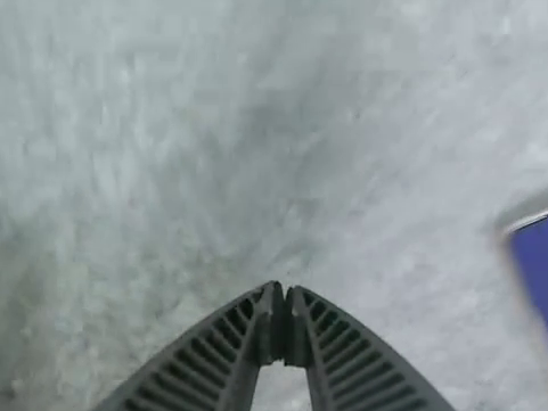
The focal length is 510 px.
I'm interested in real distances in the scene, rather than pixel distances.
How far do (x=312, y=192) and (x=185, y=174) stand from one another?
62mm

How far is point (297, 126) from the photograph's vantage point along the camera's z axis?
26.1 cm

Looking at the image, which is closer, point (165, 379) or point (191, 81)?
point (165, 379)

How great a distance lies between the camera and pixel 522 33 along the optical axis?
291 mm

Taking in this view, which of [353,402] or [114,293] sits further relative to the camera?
[114,293]

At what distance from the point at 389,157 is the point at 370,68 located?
0.049 m

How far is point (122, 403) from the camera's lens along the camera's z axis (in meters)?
0.088

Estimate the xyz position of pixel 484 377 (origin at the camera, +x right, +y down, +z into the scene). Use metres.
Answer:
(0.106, 0.087, 0.251)

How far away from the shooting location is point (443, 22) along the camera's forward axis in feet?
0.934

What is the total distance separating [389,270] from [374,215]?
2.9 cm

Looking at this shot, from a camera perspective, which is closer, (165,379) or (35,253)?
(165,379)

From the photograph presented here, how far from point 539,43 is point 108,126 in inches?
9.54

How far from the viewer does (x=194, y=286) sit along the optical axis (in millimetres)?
240

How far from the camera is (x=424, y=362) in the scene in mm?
248

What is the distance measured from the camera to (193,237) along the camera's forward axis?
9.62 inches

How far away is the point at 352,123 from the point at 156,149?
9.9cm

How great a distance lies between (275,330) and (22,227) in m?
0.158

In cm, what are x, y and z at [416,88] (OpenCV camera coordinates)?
(7.7, -6.4, 27.5)

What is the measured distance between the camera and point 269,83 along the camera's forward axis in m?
0.263

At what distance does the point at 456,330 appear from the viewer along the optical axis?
25.4 cm

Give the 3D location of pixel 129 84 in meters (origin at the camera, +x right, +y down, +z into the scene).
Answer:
(-0.068, -0.057, 0.253)
